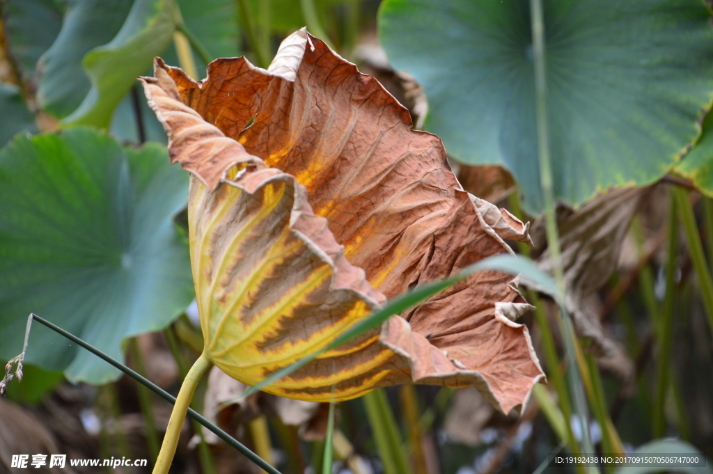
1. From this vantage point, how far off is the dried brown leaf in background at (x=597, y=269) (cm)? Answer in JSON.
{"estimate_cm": 83.4}
